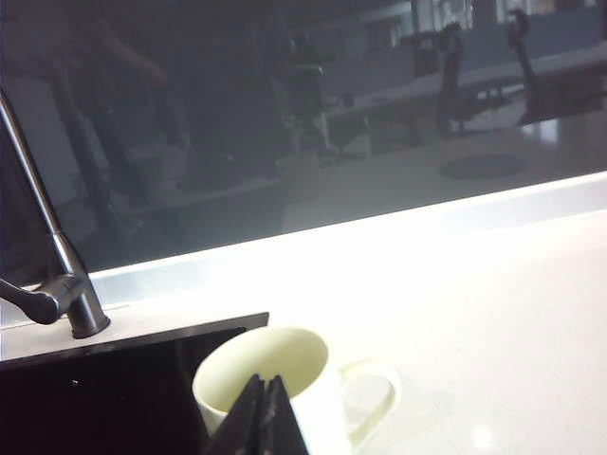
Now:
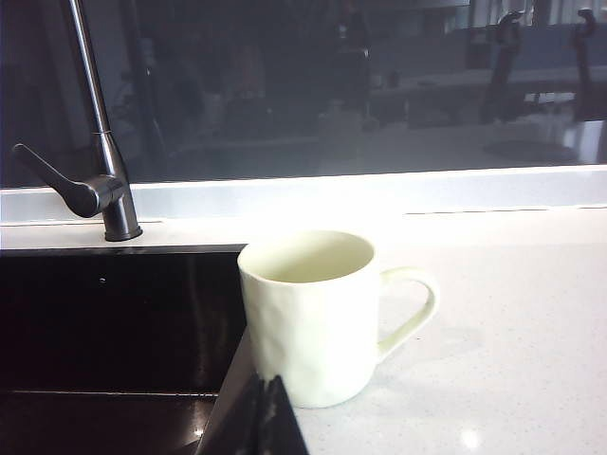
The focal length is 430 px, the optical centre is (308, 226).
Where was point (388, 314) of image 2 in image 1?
[361, 387]
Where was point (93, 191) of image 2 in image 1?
[51, 298]
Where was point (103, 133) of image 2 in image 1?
[55, 233]
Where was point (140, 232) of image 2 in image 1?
[108, 322]
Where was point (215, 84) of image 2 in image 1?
[162, 163]
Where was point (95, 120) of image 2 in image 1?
[44, 221]
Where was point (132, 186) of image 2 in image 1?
[94, 276]
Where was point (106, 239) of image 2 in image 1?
[75, 337]
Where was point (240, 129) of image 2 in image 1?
[194, 201]
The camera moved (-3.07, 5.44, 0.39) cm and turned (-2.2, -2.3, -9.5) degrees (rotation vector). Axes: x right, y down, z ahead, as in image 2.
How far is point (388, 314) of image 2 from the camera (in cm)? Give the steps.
Match in image 1: (361, 387)
Lens distortion: small
Corrected for the turn = (361, 387) rotated by (2.2, 2.3, 9.5) degrees = (352, 377)
Disparity in y = 377 − 314 = 63 px
Pixels from centre = 377 − 226 = 151 px
Depth = (focal length × move down − pixels from centre × move ahead) / disparity = (430 × 5.44 − 151 × 0.39) / 63 = (2339.2 − 58.89) / 63 = 2280.31 / 63 = 36.2 cm
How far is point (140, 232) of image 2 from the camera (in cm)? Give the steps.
Match in image 1: (108, 322)
Lens distortion: small
Corrected for the turn = (108, 322) rotated by (2.2, 2.3, 9.5) degrees = (118, 271)
Disparity in y = 271 − 232 = 39 px
Pixels from centre = 271 − 226 = 45 px
Depth = (focal length × move down − pixels from centre × move ahead) / disparity = (430 × 5.44 − 45 × 0.39) / 39 = (2339.2 − 17.55) / 39 = 2321.65 / 39 = 59.5 cm
